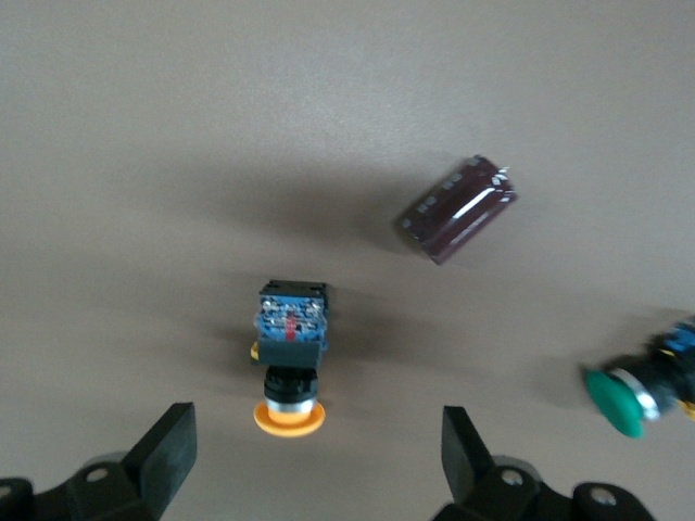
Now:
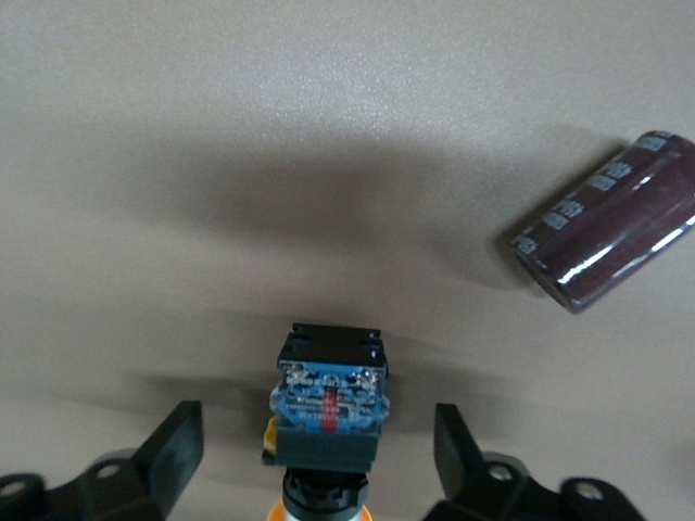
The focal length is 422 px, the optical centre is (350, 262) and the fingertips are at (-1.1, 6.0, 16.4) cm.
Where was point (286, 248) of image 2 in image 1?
[264, 230]
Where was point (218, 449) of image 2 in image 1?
[220, 370]
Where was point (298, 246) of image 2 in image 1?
[272, 229]
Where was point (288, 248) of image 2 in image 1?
[265, 230]
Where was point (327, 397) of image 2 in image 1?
[288, 318]
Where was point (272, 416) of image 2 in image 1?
[257, 343]
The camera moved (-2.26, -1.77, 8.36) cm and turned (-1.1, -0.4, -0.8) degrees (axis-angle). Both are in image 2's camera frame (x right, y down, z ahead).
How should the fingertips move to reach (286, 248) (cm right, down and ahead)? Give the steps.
Match in image 1: (264, 230)
Lens distortion: small
Corrected for the turn = (264, 230) rotated by (1.1, 0.4, 0.8) degrees = (267, 221)
Parallax in y = 221 - 248 = -27 px
Pixels from centre = 221 - 262 = -41 px
Depth = (focal length * move down - pixels from centre * move ahead) / parallax = (422 * (-1.77) - (-41) * 8.36) / (-27) = (-746.94 - (-342.76)) / (-27) = -404.18 / (-27) = 15.0 cm
Right of the camera = (x - centre x) * depth / focal length = (286 - 350) * 15.0 / 422 = -2.3 cm
Down from the camera = (y - centre y) * depth / focal length = (248 - 262) * 15.0 / 422 = -0.5 cm
From the fingertips = (right, down, depth) - fingertips = (-2.3, -0.5, 15.0) - (-1.1, 6.0, 16.4) = (-1.2, -6.5, -1.4) cm
Between the fingers? no
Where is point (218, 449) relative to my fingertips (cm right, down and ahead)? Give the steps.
Match in image 1: (220, 370)
Lens distortion: small
Corrected for the turn = (220, 370) rotated by (1.1, 0.4, 0.8) degrees = (222, 359)
Parallax in y = 359 - 449 = -90 px
Pixels from centre = 359 - 262 = 97 px
Depth = (focal length * move down - pixels from centre * move ahead) / parallax = (422 * (-1.77) - 97 * 8.36) / (-90) = (-746.94 - 810.92) / (-90) = -1557.86 / (-90) = 17.3 cm
Right of the camera = (x - centre x) * depth / focal length = (218 - 350) * 17.3 / 422 = -5.4 cm
Down from the camera = (y - centre y) * depth / focal length = (449 - 262) * 17.3 / 422 = 7.7 cm
From the fingertips = (right, down, depth) - fingertips = (-5.4, 7.7, 17.3) - (-1.1, 6.0, 16.4) = (-4.3, 1.7, 0.9) cm
Between the fingers? no
